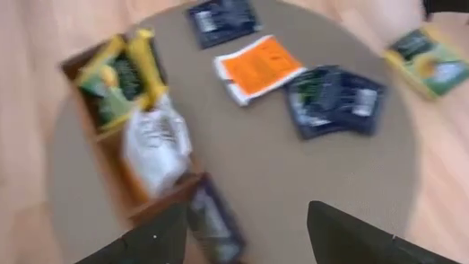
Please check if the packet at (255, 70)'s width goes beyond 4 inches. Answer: No.
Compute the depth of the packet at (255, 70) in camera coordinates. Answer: Depth: 31.5 centimeters.
